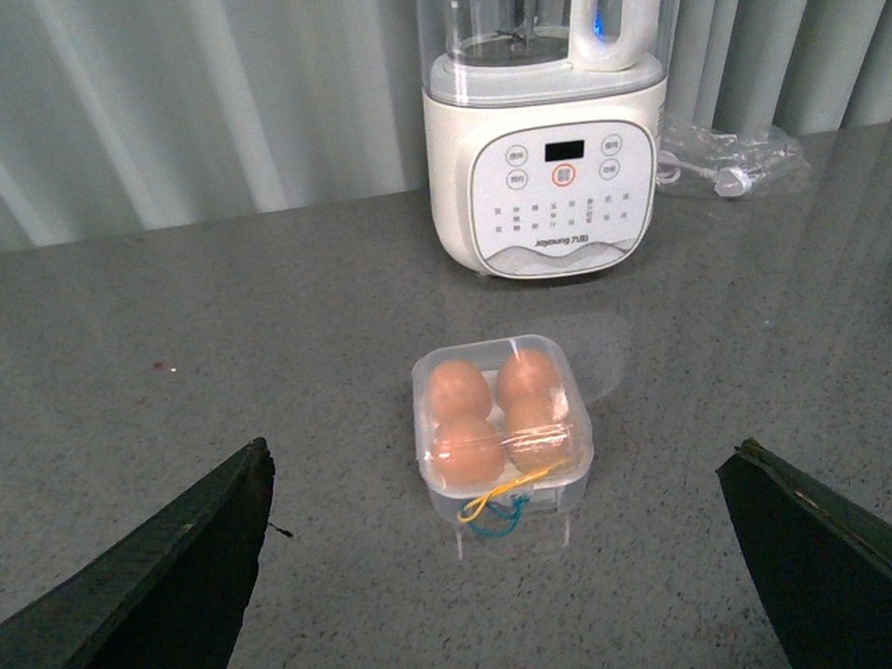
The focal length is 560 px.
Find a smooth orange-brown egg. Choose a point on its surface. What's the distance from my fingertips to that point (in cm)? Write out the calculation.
Where the fingertips would meet: pixel (494, 460), depth ≈ 10.2 cm
Smooth orange-brown egg: pixel (466, 452), depth ≈ 29.6 cm
Forward = object depth − fingertip depth = 29.6 − 10.2 = 19.4 cm
Right of the fingertips ≈ 0.2 cm
Down from the fingertips ≈ 3.7 cm
Distance = √(forward² + right² + down²) = √(19.4² + 0.2² + 3.7²) = 19.8 cm
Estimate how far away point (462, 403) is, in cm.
32.3
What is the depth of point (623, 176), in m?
0.442
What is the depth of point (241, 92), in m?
0.626
